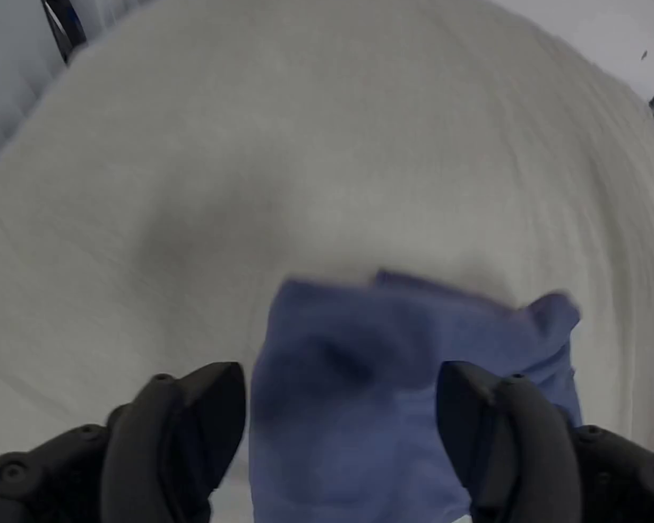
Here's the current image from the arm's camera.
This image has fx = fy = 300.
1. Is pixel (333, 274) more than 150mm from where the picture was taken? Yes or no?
yes
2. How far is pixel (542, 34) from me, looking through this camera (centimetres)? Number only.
53.9
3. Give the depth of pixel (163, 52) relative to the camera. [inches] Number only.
9.2
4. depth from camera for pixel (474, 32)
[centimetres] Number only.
37.6
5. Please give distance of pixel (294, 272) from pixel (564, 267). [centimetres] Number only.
25.2
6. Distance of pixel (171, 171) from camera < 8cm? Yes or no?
no
